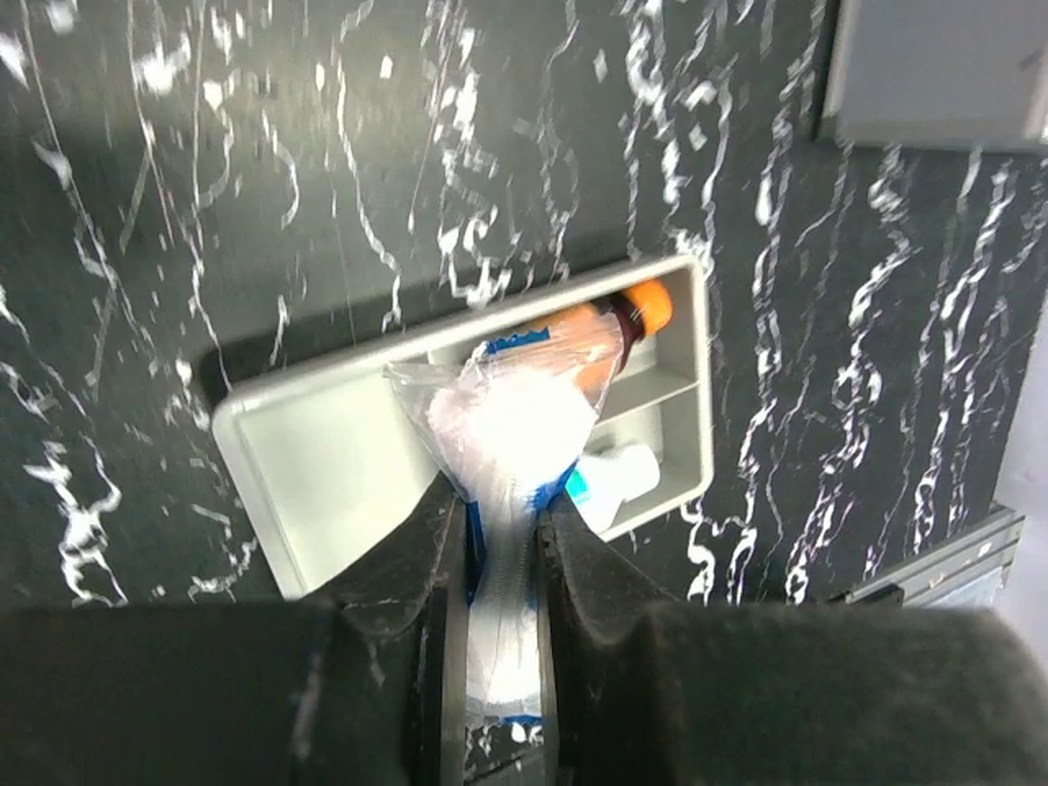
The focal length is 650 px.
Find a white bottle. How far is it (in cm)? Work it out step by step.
Pixel: (609, 478)
Opposite edges: (591, 455), (629, 498)
Apparent size = √((629 − 591)² + (498 − 455)²) = 57 px
Real size ≈ 3.1 cm
Depth = focal length × real size ÷ apparent size = 650 × 3.1 ÷ 57 = 35.4 cm
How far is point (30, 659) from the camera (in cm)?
3.2
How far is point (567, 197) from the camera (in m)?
0.311
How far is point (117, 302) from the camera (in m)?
0.240
